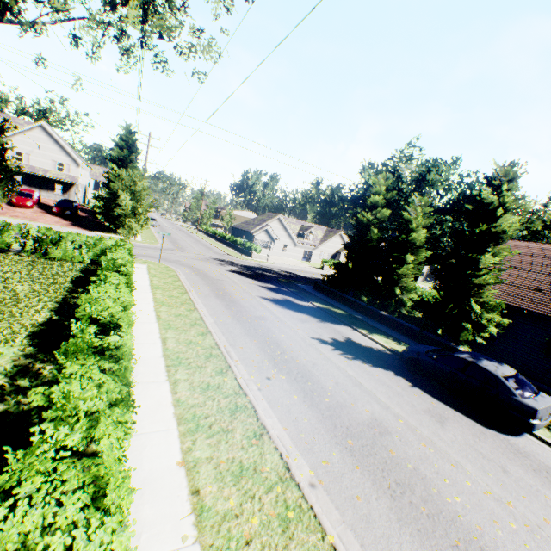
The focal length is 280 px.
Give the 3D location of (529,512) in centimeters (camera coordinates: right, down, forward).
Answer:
(542, 505, 587)

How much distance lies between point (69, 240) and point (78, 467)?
680 inches

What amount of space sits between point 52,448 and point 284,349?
8647mm

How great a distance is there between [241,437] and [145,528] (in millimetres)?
2337

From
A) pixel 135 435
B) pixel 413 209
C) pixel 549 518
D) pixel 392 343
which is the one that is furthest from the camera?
pixel 413 209

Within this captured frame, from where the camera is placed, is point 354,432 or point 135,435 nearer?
point 135,435

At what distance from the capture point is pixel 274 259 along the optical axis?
4525 cm

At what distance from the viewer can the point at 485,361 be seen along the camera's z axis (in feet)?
33.4

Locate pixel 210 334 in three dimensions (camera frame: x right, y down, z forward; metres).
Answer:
(-2.55, 2.32, 10.83)

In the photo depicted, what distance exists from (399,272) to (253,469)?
16851 millimetres

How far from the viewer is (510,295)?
53.6ft

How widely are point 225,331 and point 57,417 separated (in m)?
8.18

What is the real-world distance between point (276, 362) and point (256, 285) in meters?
12.6

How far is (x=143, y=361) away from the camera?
26.2ft

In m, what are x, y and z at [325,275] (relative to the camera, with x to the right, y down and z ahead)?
(4.53, 0.04, 25.22)

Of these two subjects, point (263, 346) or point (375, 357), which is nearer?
point (263, 346)

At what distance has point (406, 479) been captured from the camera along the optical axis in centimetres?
600

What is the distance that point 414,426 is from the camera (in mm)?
7996

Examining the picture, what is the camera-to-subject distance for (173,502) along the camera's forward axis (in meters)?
4.36

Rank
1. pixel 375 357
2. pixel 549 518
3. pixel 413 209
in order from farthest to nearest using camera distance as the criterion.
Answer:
pixel 413 209 → pixel 375 357 → pixel 549 518

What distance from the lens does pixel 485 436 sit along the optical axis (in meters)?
8.38

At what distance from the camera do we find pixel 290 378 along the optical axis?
9.12 metres

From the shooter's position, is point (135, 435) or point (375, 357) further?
point (375, 357)
